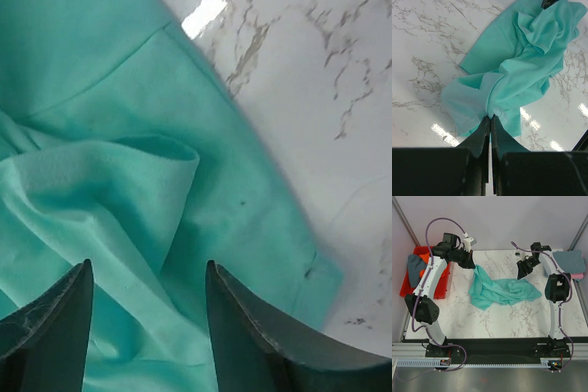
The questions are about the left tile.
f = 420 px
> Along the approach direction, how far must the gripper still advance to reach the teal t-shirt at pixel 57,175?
0.056 metres
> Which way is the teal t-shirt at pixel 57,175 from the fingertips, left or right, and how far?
0.040 metres left
